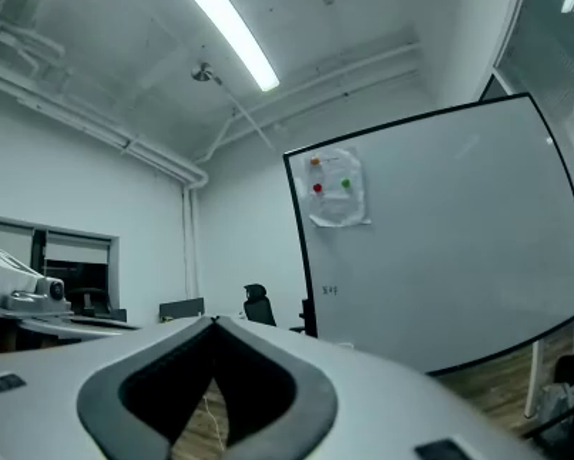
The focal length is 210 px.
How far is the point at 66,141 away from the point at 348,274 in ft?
8.775

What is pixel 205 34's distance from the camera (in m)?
1.626

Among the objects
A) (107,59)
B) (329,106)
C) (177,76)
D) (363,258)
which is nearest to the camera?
(363,258)

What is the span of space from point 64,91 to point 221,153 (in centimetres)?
242.8

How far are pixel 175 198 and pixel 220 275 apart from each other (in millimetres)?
1341

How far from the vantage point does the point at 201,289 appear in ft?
9.824

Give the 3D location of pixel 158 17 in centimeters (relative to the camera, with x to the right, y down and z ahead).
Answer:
(-86.5, -168.7, 102.3)

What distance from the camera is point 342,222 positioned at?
80.1 cm

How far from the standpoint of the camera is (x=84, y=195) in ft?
5.013

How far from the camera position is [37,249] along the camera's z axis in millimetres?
1081

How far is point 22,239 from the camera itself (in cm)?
93.9

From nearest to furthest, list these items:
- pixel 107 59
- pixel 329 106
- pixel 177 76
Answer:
1. pixel 107 59
2. pixel 177 76
3. pixel 329 106

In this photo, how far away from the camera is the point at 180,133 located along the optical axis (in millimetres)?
2944

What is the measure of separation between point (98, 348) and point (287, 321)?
2.854 m

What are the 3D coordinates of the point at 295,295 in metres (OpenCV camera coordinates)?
(0.124, 0.809, 2.700)

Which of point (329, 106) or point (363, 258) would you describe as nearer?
point (363, 258)

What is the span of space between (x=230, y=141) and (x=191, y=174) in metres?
0.861

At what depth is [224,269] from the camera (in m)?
2.967

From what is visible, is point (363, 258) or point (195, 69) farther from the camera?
point (195, 69)

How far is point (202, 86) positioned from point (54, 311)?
3015 millimetres

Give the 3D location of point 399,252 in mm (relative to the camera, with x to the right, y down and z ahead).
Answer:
(386, 79, 746)

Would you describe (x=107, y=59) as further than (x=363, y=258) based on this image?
Yes

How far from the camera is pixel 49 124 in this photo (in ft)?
3.695
